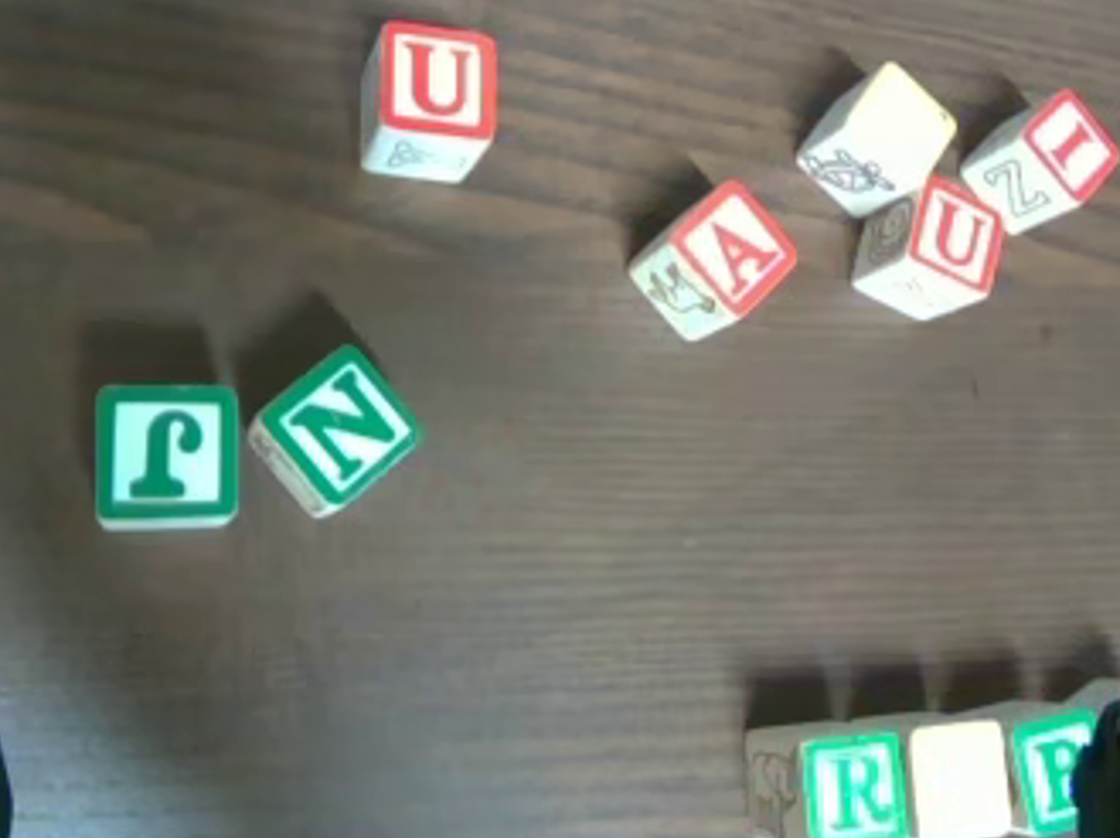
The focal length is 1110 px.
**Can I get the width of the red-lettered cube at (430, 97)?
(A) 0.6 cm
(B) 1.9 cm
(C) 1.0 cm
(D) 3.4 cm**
D

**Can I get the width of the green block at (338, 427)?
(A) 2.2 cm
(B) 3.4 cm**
B

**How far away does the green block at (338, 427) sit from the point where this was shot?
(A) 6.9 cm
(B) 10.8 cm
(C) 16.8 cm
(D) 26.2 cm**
D

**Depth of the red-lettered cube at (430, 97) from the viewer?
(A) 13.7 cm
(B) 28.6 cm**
B

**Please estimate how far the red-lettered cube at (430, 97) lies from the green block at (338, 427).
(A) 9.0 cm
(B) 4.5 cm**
A

